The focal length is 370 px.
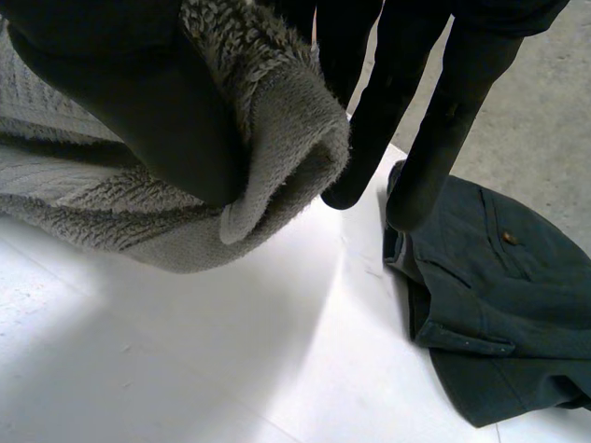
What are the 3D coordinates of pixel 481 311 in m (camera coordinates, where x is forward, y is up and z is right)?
(0.245, -0.060, 0.124)

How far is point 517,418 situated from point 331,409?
0.16 metres

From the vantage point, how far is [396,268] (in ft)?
1.00

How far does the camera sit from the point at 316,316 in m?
0.23

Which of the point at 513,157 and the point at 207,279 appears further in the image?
the point at 513,157

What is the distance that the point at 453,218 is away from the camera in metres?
0.33

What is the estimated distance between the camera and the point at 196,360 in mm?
173

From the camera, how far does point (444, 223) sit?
0.32m

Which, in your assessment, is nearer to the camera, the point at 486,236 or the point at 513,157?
the point at 486,236

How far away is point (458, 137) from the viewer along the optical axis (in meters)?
0.12

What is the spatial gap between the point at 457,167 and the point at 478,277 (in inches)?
14.17

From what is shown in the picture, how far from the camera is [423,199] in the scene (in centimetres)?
12.0

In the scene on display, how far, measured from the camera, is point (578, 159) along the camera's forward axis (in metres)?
0.54

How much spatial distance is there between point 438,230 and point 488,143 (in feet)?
1.13

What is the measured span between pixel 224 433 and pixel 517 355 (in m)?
0.19

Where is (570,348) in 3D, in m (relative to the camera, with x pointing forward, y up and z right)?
(0.238, -0.082, 0.178)

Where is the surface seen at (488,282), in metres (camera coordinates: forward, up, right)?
(0.289, -0.048, 0.152)

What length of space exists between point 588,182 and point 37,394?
0.69m

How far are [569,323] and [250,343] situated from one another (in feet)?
0.77

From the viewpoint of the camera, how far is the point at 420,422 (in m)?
0.22

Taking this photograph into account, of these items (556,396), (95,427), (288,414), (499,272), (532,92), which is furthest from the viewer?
(532,92)

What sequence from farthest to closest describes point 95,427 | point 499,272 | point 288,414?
1. point 499,272
2. point 288,414
3. point 95,427
